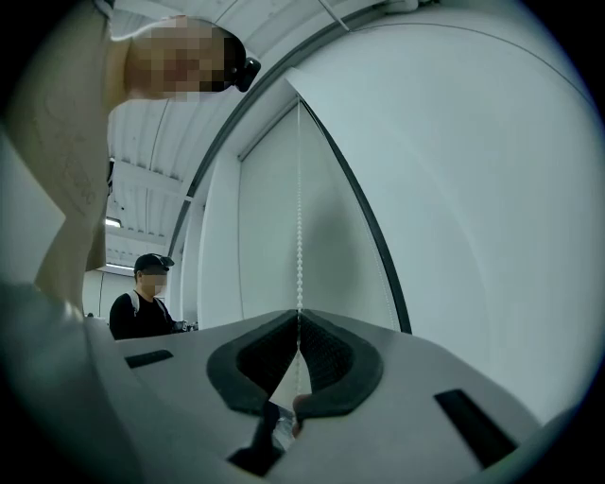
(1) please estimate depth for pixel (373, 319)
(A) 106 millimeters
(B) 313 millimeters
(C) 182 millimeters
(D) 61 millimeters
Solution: (B)
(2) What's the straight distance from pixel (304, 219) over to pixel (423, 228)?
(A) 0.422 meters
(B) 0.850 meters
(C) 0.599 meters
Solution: (A)
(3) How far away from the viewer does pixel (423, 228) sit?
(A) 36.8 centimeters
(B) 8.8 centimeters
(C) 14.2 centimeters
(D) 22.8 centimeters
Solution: (C)
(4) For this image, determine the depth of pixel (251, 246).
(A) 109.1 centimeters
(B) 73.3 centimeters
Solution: (B)
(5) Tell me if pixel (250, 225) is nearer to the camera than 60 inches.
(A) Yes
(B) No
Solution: (A)
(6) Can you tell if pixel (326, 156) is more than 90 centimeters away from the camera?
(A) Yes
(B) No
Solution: (B)
